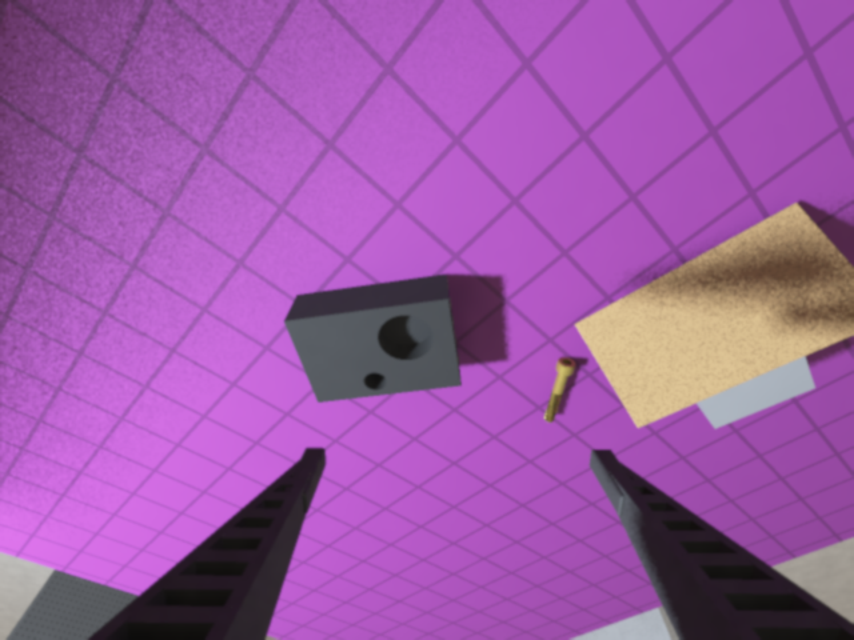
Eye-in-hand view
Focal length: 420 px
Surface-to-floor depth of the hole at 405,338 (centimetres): 1.5 cm
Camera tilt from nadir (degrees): 34°
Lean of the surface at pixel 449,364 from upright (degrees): 90°
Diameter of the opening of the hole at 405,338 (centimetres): 3.3 cm
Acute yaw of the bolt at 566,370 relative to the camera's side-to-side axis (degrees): 87°
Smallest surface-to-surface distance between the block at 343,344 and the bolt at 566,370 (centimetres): 6.8 cm
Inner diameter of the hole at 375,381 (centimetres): 1.5 cm
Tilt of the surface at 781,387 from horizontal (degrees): 0°
